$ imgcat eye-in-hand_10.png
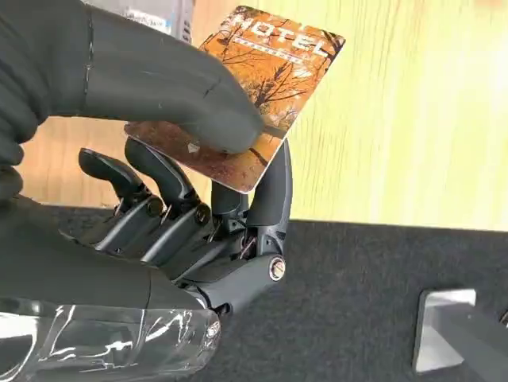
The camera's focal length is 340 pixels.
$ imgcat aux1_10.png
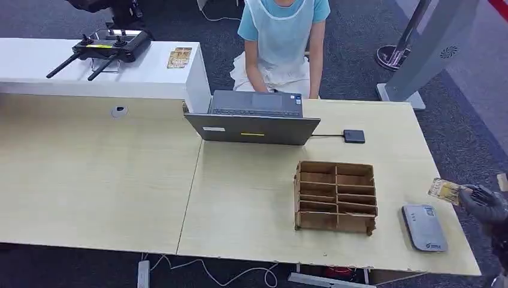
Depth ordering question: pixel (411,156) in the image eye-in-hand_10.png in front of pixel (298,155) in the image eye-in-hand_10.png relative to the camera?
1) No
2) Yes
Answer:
1
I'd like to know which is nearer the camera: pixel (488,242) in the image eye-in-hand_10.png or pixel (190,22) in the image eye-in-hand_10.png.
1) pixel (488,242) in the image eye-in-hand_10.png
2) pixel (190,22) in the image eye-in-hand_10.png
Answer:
2
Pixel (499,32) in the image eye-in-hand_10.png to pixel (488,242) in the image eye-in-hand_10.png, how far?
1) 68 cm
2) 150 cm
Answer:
2
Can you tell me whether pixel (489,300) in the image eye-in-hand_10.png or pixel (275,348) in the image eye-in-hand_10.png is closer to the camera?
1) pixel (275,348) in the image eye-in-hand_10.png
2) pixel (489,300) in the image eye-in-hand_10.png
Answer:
1
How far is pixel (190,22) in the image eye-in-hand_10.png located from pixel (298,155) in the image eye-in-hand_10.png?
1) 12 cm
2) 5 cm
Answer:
1
